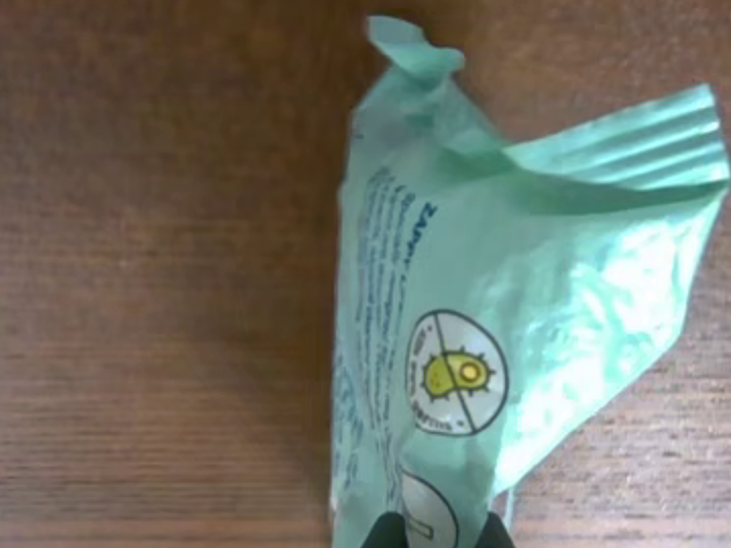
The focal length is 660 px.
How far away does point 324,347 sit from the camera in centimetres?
14.1

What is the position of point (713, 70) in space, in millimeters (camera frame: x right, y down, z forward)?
(66, -39, 122)

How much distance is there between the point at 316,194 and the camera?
0.423 feet

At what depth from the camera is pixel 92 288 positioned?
0.14 m

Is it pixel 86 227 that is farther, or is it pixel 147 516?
pixel 147 516

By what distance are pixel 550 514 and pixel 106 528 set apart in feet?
0.35

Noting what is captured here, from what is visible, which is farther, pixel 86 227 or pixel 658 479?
pixel 658 479

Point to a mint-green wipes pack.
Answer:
(493,331)

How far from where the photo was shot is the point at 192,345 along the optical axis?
0.14 metres

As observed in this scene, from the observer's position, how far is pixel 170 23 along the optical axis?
0.12 meters

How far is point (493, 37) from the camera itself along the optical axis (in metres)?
0.12

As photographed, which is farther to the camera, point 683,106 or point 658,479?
point 658,479

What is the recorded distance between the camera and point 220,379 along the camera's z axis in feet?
0.47

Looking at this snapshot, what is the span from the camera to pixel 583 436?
0.500 feet

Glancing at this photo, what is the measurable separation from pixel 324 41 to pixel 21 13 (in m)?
0.05

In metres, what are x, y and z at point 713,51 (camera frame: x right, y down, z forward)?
(0.066, -0.042, 0.120)

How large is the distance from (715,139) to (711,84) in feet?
0.03

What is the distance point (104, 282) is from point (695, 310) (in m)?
0.12
